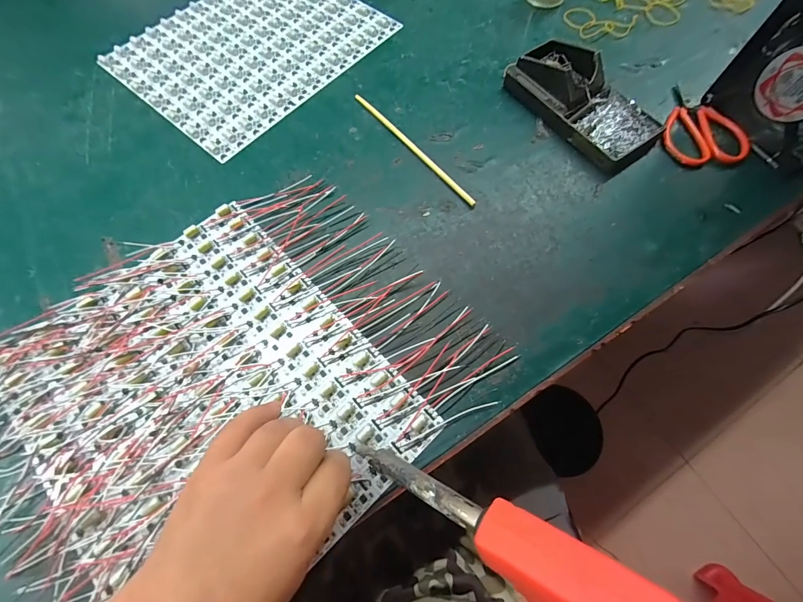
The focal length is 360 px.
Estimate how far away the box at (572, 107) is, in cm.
37.7
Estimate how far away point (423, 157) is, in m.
0.378
